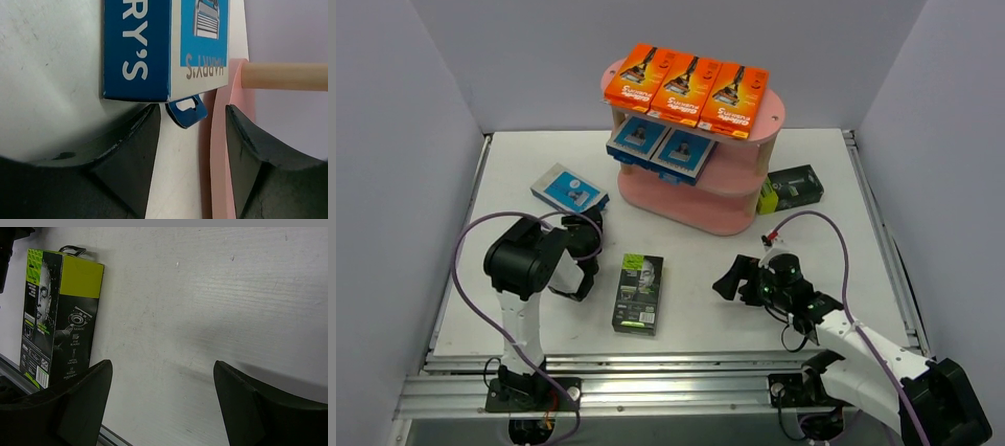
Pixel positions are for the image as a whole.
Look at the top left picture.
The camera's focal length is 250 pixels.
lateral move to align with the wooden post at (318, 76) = Right 124 mm.
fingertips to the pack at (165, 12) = 65 mm.
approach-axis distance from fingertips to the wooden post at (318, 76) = 86 mm.
